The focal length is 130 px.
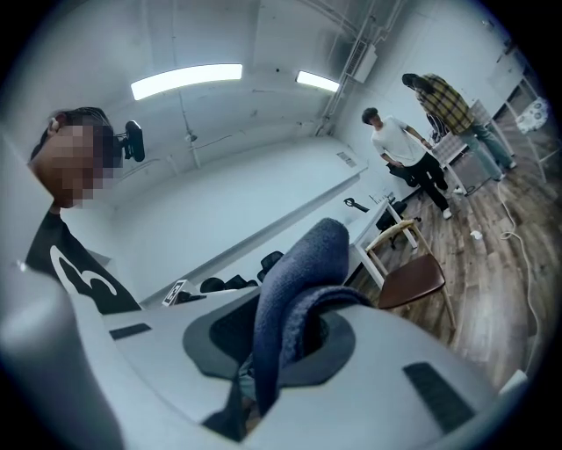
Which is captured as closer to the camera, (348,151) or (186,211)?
(186,211)

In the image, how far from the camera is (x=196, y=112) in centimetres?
144.5

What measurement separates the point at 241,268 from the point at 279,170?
71.45 inches

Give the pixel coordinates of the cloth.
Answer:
[294,303]

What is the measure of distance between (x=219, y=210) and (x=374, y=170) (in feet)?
13.62

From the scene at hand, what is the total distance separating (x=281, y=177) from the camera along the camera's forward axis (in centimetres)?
228.8

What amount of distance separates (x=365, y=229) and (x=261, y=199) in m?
1.46

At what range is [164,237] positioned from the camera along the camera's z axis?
1475mm

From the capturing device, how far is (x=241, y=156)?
2341 millimetres

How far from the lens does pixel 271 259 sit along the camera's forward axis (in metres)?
1.62

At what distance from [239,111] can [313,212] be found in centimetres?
218.6

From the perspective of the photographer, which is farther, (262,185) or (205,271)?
(262,185)

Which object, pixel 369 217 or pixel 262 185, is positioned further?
pixel 262 185

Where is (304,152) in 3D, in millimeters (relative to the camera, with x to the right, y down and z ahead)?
(684, -1661, 2774)

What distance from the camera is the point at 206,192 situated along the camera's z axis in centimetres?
186.8

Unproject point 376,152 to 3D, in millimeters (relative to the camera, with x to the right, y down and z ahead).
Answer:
(2786, -1988, 2837)

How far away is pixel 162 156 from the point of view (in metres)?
1.53

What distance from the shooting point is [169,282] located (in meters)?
1.28
